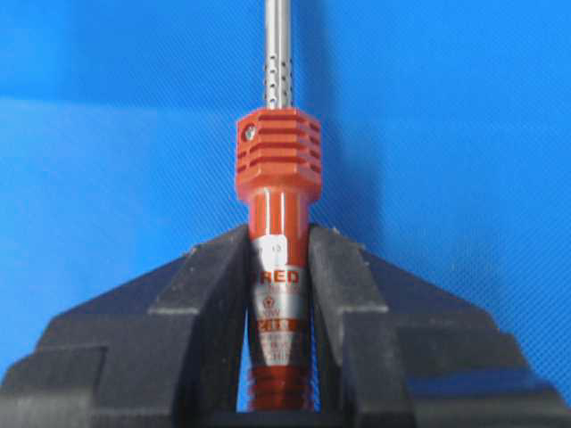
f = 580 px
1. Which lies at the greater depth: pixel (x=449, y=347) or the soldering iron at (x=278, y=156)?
The soldering iron at (x=278, y=156).
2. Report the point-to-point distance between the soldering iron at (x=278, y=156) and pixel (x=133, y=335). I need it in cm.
8.1 centimeters.
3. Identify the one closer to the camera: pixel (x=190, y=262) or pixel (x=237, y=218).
Pixel (x=190, y=262).
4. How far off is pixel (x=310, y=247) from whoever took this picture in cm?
14.5 centimeters.
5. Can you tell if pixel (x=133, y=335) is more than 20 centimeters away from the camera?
No.
